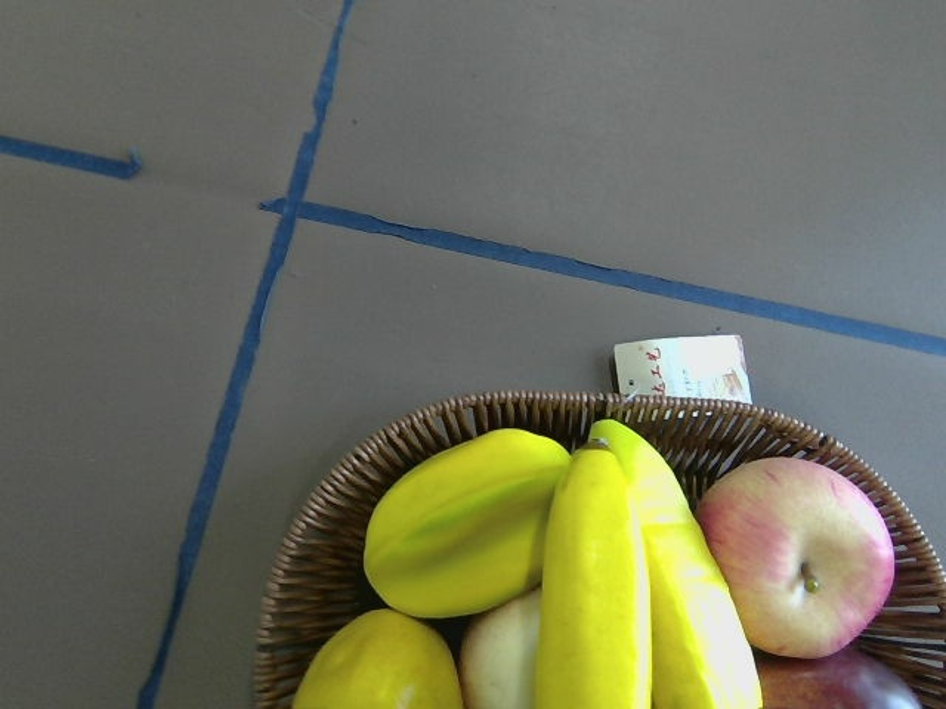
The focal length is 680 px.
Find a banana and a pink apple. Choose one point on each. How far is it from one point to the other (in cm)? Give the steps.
Banana: pixel (593, 656), depth ~ 23.3 cm
Pink apple: pixel (800, 542), depth ~ 27.5 cm
Gap across the image ~ 9.5 cm
Depth gap = 27.5 - 23.3 = 4.2 cm
Total distance = sqrt(gap across the image**2 + depth gap**2) = sqrt(9.5**2 + 4.2**2) = 10.4 cm
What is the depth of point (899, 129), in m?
0.398
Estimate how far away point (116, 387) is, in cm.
35.8
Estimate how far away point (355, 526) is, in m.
0.325
